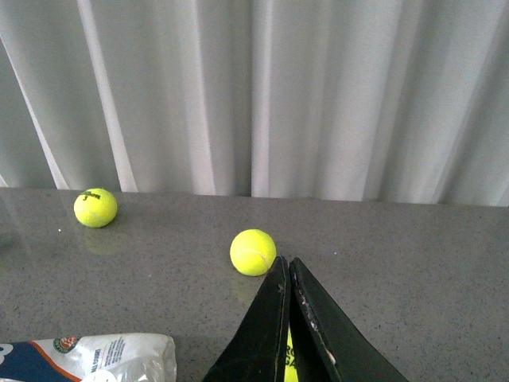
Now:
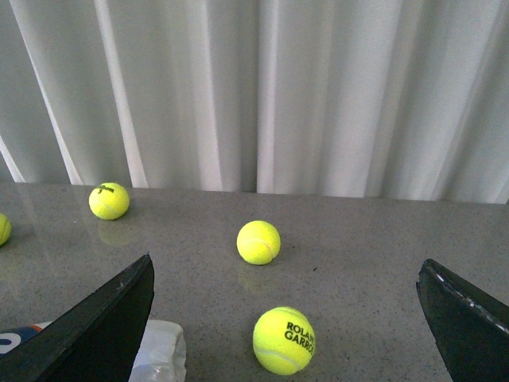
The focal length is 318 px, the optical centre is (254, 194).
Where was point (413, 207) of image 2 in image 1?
[413, 211]
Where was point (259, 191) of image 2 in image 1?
[254, 195]
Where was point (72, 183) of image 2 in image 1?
[58, 187]
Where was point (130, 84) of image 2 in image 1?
[116, 84]
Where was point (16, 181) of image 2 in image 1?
out of view
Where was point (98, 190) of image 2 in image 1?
[83, 197]
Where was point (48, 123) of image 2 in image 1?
[31, 125]
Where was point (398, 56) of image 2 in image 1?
[399, 54]
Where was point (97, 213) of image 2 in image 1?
[82, 221]
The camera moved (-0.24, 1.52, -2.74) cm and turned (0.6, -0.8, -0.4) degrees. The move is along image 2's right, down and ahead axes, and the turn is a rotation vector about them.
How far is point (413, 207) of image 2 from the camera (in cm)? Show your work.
In image 1: (413, 211)
Lens distortion: small
With the camera's turn undone = (413, 211) rotated by (-0.6, 0.8, 0.4) degrees = (419, 216)
Shift in y = 216 - 207 = 9 px, too small to triangulate
Depth ≈ 64.9 cm
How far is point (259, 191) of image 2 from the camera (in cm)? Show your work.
In image 1: (254, 195)
Lens distortion: small
With the camera's turn undone = (254, 195) rotated by (-0.6, 0.8, 0.4) degrees = (258, 198)
Shift in y = 198 - 191 = 7 px, too small to triangulate
Depth ≈ 70.1 cm
